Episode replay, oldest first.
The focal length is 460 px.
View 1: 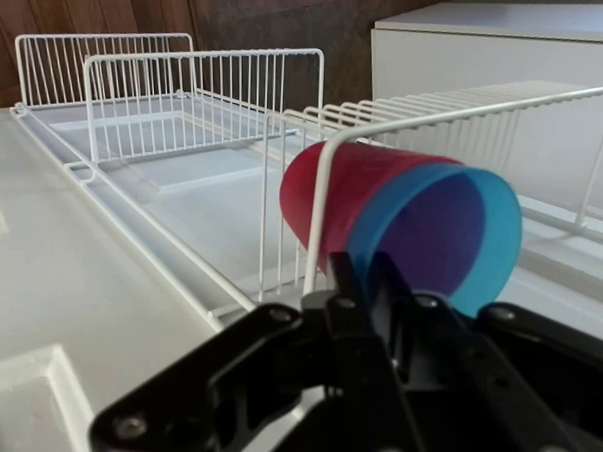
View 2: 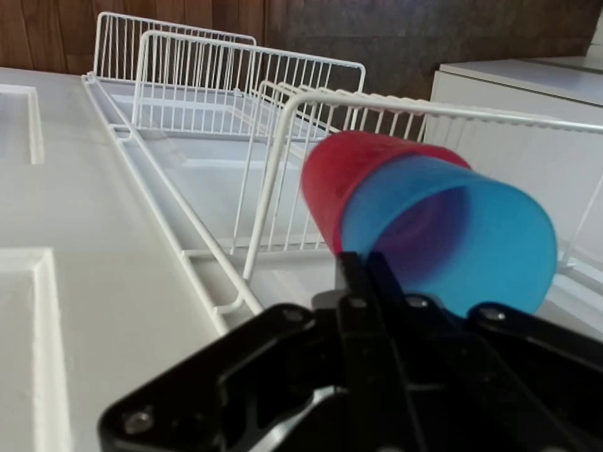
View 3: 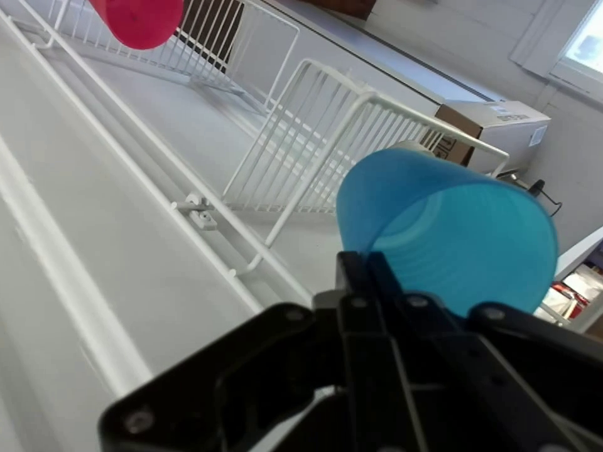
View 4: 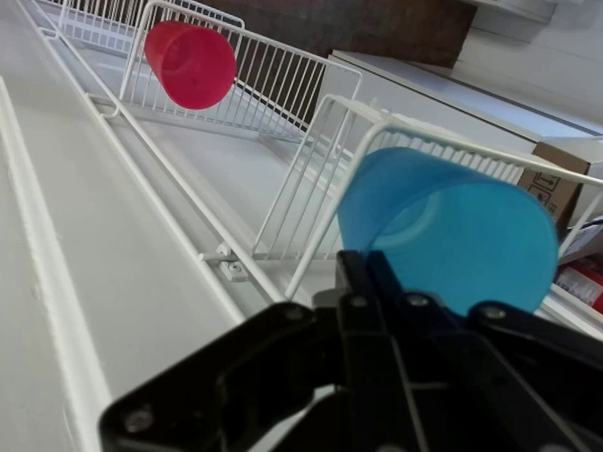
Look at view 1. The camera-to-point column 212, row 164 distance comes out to 54 centimeters.
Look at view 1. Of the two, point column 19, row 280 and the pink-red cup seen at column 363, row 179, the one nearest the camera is the pink-red cup seen at column 363, row 179.
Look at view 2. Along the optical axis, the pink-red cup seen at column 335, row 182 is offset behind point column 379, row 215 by 4 centimeters.
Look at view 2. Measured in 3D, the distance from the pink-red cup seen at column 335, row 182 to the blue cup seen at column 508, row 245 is 7 centimeters.
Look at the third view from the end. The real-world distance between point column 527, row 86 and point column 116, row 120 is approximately 91 centimeters.
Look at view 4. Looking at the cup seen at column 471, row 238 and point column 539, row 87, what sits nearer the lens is the cup seen at column 471, row 238.
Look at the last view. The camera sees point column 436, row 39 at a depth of 183 centimeters.
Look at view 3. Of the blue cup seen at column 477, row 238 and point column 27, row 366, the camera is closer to point column 27, row 366.
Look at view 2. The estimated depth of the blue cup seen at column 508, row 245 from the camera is 19 centimeters.
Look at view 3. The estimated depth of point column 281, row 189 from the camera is 42 centimeters.
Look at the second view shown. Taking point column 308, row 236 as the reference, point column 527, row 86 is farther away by 69 centimeters.
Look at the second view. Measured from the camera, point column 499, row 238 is 19 centimeters away.
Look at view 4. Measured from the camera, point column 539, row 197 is 98 centimeters away.
